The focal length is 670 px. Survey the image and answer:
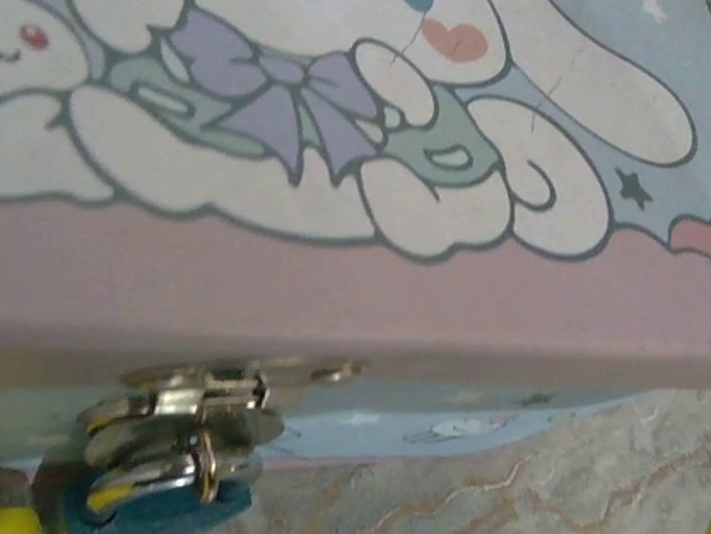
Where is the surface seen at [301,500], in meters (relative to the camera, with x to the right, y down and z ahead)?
(-0.010, 0.044, 0.124)

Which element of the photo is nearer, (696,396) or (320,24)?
(320,24)

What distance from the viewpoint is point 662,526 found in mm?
164

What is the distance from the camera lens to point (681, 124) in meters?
0.097

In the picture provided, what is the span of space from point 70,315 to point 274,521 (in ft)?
0.282

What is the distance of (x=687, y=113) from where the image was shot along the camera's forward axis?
0.324 feet

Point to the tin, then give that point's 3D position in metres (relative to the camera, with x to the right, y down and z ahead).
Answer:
(322, 108), at (-0.003, -0.015, 0.064)

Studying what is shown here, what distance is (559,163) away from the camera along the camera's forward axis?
78mm

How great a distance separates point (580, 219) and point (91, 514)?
2.71 inches

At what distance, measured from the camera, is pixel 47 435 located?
0.076 meters

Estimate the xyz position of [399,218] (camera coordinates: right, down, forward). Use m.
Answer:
(0.004, -0.004, 0.063)

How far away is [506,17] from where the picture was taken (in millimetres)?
86

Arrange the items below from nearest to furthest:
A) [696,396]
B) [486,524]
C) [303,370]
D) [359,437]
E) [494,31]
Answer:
[303,370] → [494,31] → [359,437] → [486,524] → [696,396]

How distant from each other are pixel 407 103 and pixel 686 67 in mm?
60

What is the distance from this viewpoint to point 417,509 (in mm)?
134

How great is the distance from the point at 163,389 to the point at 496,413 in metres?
0.056

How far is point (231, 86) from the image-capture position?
6.0cm

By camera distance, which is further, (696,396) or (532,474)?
(696,396)

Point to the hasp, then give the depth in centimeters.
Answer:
(209, 387), 6.2 centimeters
